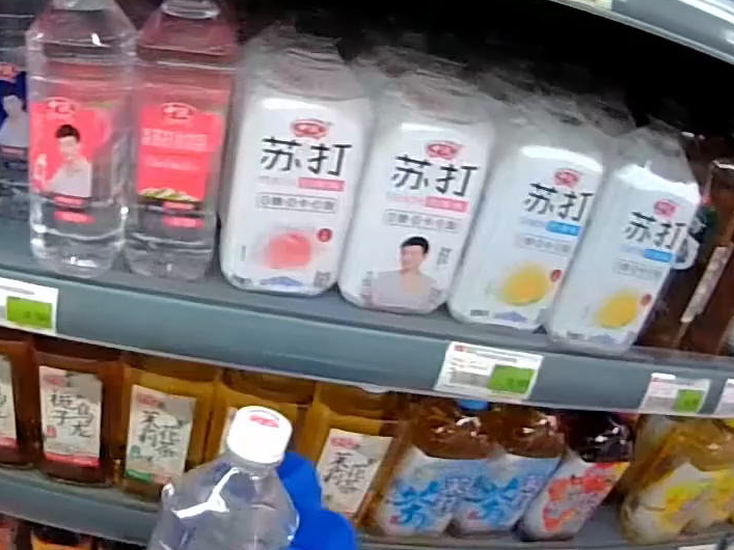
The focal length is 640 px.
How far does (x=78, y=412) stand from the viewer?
542mm

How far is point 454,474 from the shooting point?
607 millimetres

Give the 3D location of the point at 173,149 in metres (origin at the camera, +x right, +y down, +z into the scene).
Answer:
(-0.127, -0.084, 0.405)

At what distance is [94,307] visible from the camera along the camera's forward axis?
0.433m

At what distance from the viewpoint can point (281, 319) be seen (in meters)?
0.463

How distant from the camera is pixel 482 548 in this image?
0.673 metres

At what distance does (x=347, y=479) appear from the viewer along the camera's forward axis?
58.8cm

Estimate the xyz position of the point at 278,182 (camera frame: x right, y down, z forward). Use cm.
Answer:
(-5.9, -6.2, 42.4)

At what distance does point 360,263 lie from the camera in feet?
1.550

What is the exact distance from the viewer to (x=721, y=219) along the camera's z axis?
18.64 inches

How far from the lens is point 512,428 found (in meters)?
0.612

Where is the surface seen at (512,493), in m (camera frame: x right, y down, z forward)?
(0.166, 0.228, 0.644)
